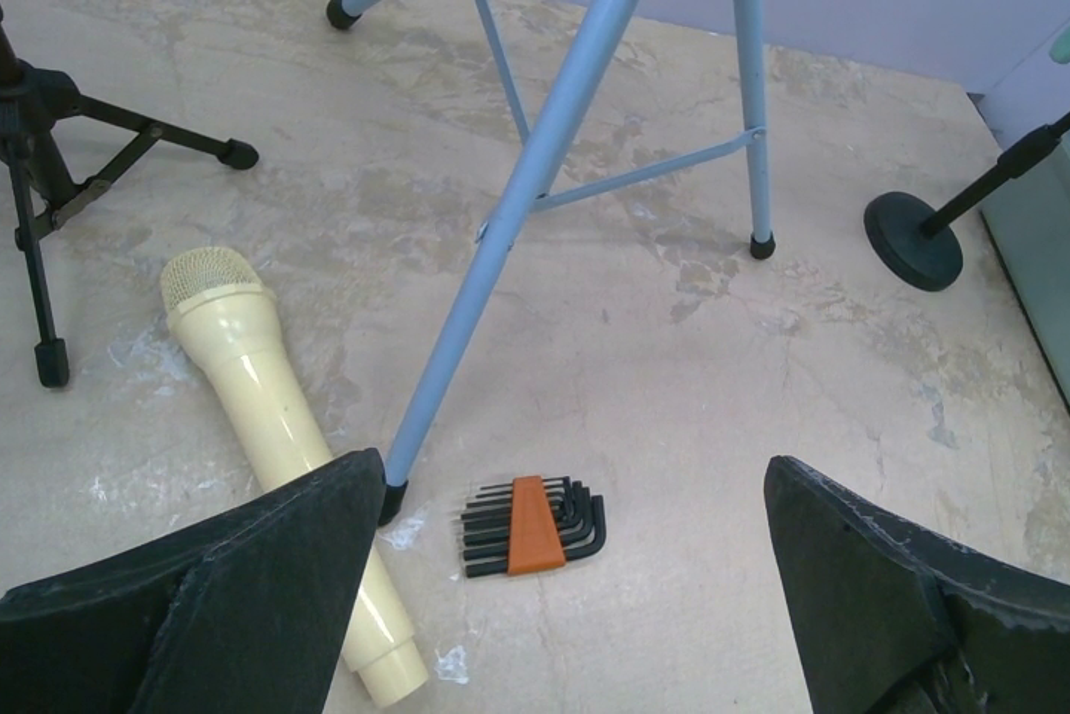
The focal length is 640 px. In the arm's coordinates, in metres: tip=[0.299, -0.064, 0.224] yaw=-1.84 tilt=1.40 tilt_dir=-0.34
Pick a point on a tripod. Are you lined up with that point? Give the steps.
Tripod: at (20, 97)
Spot straight below the gripper: (431, 615)
Error right in the picture ≈ -0.204 m
Error up in the picture ≈ 0.168 m
Picture right, in the arm's axes = (cos(yaw), sin(yaw)) = (cos(-1.84), sin(-1.84)) = (-0.266, -0.964)
Picture up, in the arm's axes = (-sin(yaw), cos(yaw)) = (0.964, -0.266)
Move = error right · picture right + error up · picture up = -0.204 · (-0.266, -0.964) + 0.168 · (0.964, -0.266) = (0.216, 0.152) m
Goal = tip + move = (0.299, -0.064) + (0.216, 0.152) = (0.515, 0.088) m
Length of the move = √(0.216² + 0.152²) = 0.264 m
Lined up (within 0.02 m)? 0.264 ≥ 0.02, so no
